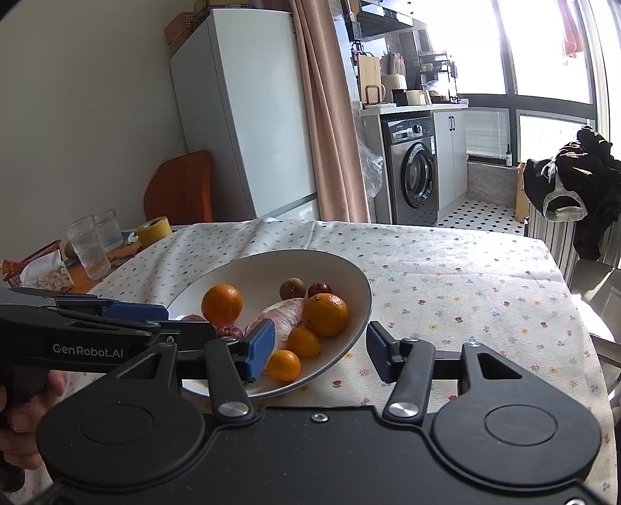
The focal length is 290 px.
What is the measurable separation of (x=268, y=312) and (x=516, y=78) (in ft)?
8.88

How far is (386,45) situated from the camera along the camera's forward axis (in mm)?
2086

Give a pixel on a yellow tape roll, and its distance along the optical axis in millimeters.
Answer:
(155, 229), 557 millimeters

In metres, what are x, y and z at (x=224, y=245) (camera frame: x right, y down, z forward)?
(-0.168, -0.020, 0.499)

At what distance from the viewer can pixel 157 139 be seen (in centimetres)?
119.6

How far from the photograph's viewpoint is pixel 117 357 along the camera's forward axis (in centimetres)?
10.3

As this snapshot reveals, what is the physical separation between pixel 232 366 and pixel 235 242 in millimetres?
445

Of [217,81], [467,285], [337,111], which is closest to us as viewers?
[467,285]

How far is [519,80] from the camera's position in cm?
165.3

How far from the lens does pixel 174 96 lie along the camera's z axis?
3.868ft

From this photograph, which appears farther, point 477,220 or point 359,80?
point 477,220

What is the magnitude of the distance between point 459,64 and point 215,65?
2.31 metres

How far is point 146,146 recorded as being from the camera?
116.4 centimetres

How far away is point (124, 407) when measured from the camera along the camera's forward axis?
0.160ft

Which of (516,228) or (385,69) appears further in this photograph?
(385,69)

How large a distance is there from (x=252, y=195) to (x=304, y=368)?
0.94 meters

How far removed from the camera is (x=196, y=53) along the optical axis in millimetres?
891

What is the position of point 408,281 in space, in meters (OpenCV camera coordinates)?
(0.100, 0.027, 0.313)
